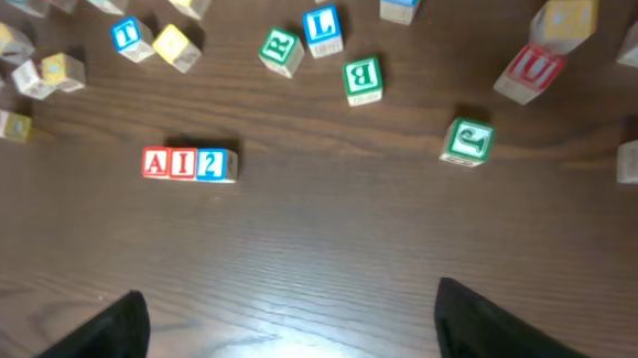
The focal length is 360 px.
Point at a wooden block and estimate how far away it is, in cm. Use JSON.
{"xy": [281, 54], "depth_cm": 32.7}
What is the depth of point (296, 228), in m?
0.344
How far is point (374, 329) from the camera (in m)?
0.319
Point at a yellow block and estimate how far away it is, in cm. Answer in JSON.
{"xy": [171, 43], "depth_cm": 35.7}
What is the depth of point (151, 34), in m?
0.392
